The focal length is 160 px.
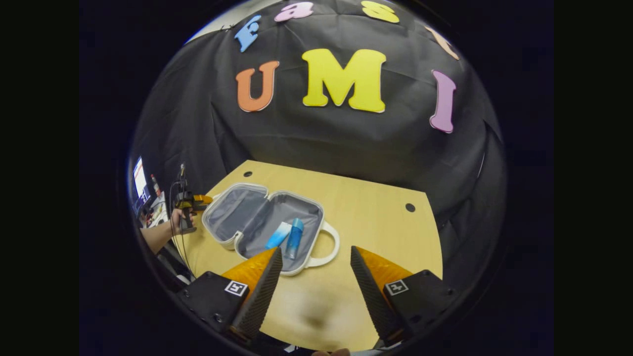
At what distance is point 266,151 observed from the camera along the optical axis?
824mm

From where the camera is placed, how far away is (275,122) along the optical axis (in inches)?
28.90

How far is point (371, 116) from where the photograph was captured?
593 mm

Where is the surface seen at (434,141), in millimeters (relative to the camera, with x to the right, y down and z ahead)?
(549, -267, 553)

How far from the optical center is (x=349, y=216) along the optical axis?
594mm

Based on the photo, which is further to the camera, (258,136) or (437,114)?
(258,136)

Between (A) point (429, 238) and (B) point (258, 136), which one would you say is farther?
(B) point (258, 136)

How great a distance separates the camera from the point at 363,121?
0.62 metres

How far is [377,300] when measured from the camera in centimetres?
7.2

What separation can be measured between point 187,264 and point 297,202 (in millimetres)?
473

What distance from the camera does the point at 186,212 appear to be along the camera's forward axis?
15.35 inches

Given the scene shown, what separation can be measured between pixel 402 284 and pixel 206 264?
0.53 m

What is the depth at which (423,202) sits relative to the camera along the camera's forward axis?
0.63 m

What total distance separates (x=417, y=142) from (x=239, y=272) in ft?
2.59

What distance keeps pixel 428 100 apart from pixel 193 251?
1110 millimetres

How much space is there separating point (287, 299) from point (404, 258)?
0.38 meters

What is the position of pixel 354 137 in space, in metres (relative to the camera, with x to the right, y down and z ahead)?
(0.184, -0.283, 0.679)

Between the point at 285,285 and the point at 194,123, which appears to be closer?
the point at 285,285

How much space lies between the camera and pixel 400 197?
66.8 cm

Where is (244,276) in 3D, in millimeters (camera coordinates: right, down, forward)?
(-48, 65, 90)

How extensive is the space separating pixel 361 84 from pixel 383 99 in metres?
0.11
